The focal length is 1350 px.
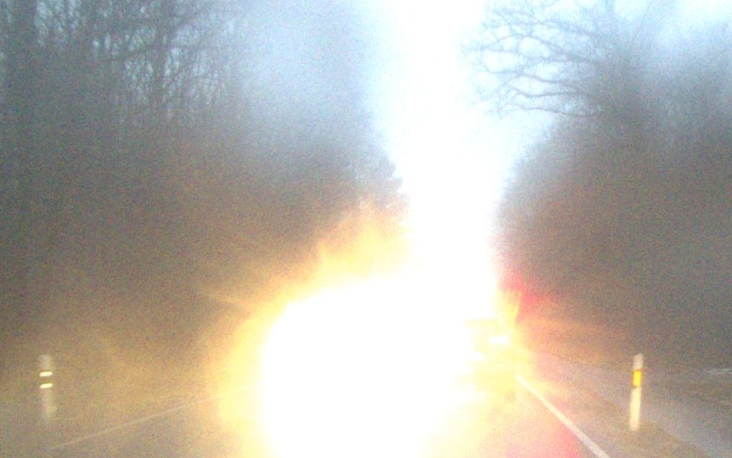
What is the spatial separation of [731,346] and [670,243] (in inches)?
498

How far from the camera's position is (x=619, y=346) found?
62.2 feet

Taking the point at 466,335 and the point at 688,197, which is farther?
the point at 688,197

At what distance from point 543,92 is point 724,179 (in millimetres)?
10850

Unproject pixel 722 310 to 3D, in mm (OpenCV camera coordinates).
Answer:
(14241, 3089, 52957)

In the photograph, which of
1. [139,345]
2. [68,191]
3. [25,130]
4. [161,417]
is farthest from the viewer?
[25,130]

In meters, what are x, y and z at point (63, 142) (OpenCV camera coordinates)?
(-7.92, -2.13, 36.64)

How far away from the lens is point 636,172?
193 ft

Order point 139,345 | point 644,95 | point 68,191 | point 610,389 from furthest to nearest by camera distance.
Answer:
1. point 644,95
2. point 139,345
3. point 68,191
4. point 610,389

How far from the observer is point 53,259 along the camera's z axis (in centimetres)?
4161

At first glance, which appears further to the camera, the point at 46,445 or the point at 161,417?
the point at 161,417

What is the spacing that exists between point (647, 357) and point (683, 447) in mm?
2935

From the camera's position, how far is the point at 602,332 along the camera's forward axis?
62.1 feet

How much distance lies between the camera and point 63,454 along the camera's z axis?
1920 cm

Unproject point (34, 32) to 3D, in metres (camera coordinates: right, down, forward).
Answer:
(-12.14, -6.87, 51.74)

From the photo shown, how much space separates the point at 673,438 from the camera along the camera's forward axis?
1779 centimetres

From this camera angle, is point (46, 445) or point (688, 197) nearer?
point (46, 445)

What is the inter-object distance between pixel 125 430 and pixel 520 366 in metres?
6.85

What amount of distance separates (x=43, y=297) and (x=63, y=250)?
1.49 metres

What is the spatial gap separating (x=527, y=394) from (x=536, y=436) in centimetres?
71

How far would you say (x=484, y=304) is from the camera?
74.9 ft

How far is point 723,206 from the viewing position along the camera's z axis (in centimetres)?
5285

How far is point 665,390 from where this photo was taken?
61.7 feet
